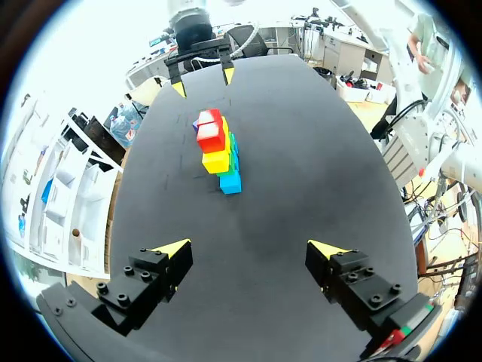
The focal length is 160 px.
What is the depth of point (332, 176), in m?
0.267
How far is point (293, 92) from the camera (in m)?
0.400
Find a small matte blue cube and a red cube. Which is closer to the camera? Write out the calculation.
Small matte blue cube: pixel (230, 184), depth ~ 25.6 cm
Red cube: pixel (212, 139), depth ~ 19.1 cm
Compare the depths: 19.1 < 25.6
Answer: red cube
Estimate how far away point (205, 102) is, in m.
0.431
